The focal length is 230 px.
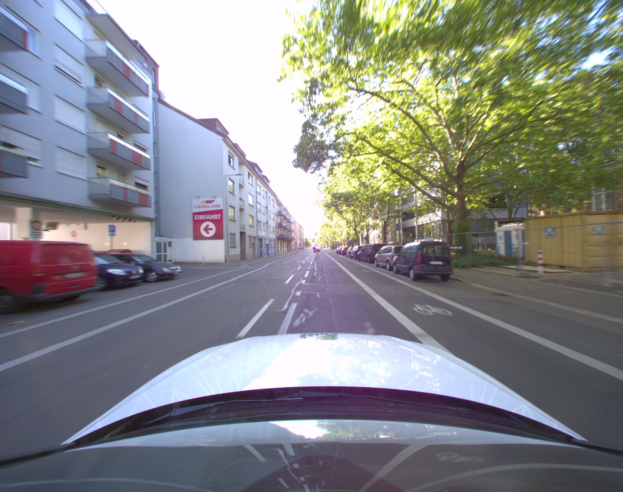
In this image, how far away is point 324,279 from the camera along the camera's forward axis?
1058cm

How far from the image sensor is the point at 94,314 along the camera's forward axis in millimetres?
5815

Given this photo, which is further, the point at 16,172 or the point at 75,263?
the point at 16,172

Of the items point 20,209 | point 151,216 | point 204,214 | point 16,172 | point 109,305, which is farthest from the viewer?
point 204,214

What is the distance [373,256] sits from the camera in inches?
821

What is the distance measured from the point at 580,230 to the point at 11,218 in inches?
1285

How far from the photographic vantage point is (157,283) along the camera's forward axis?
432 inches

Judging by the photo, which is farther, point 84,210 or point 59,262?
point 84,210

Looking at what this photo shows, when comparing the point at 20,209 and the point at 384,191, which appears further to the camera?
the point at 384,191

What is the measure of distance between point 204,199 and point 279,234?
31864mm

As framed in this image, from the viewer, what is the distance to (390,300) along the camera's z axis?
6.33 m

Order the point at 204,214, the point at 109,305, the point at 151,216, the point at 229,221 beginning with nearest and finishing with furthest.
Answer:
the point at 109,305
the point at 151,216
the point at 204,214
the point at 229,221

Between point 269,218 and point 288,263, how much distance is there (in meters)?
23.9

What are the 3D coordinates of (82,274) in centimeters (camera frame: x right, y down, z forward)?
(-734, 93, 733)

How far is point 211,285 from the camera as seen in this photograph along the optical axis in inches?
389

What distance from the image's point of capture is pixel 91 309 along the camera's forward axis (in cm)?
637

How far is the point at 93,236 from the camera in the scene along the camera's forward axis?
64.9 ft

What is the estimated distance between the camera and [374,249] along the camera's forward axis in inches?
825

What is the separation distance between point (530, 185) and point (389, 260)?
56.0 feet

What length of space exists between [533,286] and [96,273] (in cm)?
1497

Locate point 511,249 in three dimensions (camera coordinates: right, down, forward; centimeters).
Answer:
(1255, 34, 1498)

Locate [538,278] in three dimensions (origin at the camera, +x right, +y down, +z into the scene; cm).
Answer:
(873, 132, 913)

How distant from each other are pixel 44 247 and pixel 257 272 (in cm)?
861
